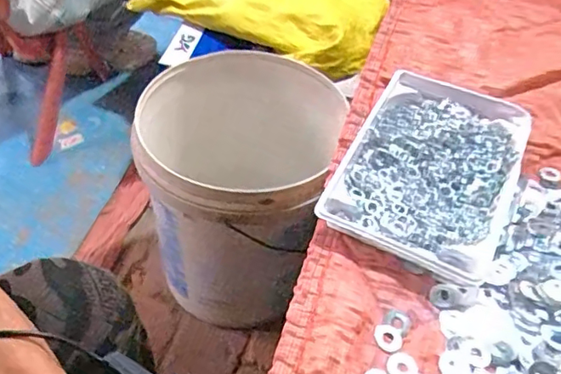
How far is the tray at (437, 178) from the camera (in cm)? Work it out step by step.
Edge pixels: (471, 90), (394, 255)
Actual size ≈ 18.1 cm
Size in the image = √((471 - 394)² + (255 - 90)²) = 182 px
Focal length ≈ 550 px
Distance from the camera = focal length × actual size / size in the image = 550 × 18.1 / 182 = 54.7 cm
